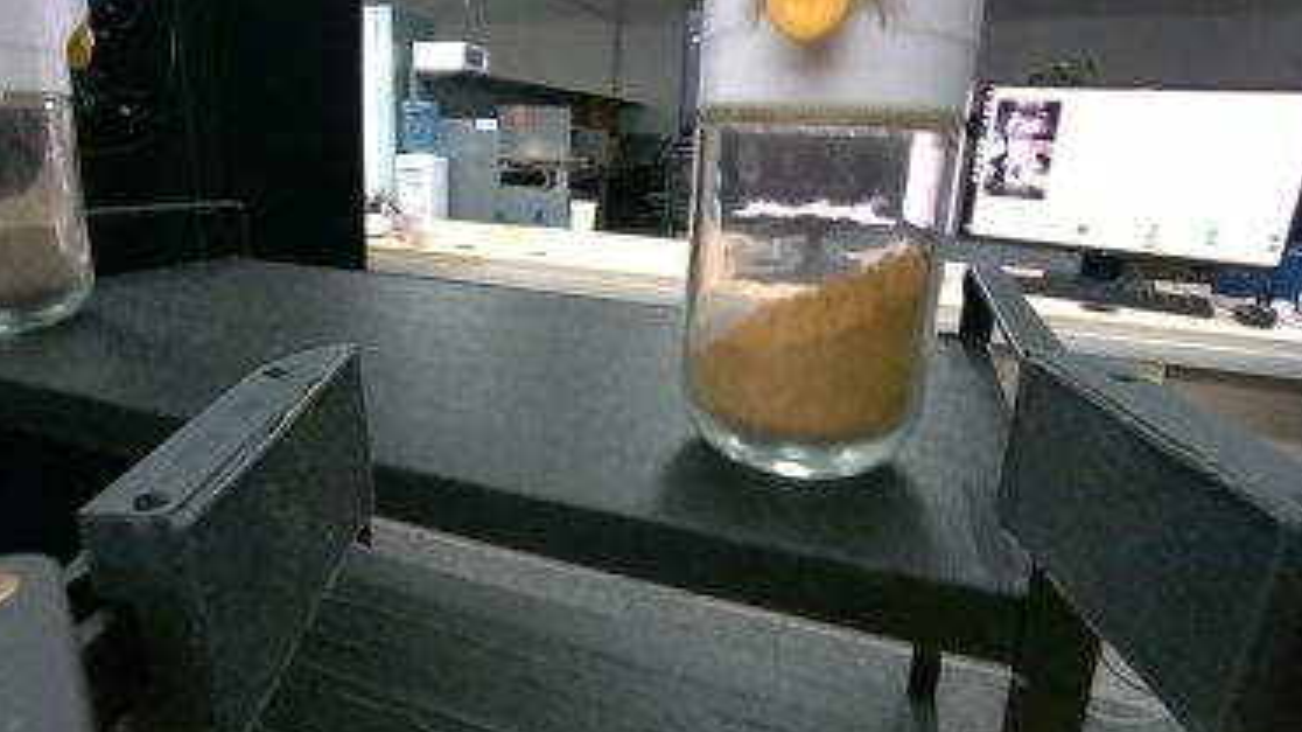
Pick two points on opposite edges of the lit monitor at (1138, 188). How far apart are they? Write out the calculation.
True size ≈ 35.7 cm
Edges: (1134, 255), (1146, 91)
Apparent size = √((1146 − 1134)² + (255 − 91)²) = 164 px
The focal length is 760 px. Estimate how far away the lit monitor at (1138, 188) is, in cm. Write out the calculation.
Distance from the camera = focal length × true size ÷ apparent size = 760 × 35.7 ÷ 164 = 165.4 cm
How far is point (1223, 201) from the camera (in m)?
1.63
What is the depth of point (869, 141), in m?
0.14
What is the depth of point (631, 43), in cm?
652.7
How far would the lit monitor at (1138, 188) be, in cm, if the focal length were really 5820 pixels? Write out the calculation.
Distance from the camera = focal length × true size ÷ apparent size = 5820 × 35.7 ÷ 164 = 1266.9 cm
